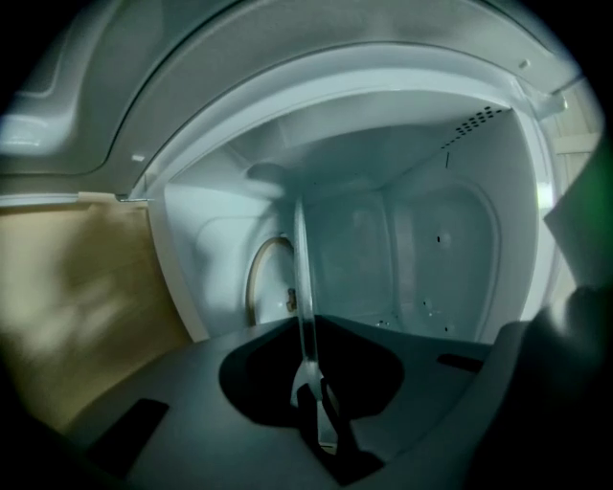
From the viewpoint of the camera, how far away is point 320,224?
28.4cm

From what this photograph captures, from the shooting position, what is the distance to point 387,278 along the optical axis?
26.9 centimetres

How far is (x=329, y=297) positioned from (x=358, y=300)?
0.210 feet

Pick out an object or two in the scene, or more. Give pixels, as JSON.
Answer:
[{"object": "white cavity walls", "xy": [431, 239]}, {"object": "glass turntable plate", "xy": [301, 259]}]

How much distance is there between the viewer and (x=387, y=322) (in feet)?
0.846

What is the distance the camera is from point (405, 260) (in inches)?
8.76

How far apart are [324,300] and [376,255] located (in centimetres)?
14.6

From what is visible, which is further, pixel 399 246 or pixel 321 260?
pixel 321 260

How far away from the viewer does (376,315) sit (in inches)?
10.96

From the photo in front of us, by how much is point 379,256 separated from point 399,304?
107 millimetres

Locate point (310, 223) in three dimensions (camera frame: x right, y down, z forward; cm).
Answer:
(0.9, -4.4, 28.7)

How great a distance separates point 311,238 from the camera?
29.0 centimetres

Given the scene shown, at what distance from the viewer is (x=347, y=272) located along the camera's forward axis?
0.936ft

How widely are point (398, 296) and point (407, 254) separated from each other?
94 mm

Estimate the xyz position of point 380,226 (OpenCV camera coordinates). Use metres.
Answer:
(0.145, -0.037, 0.261)

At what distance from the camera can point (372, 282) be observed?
0.910 ft
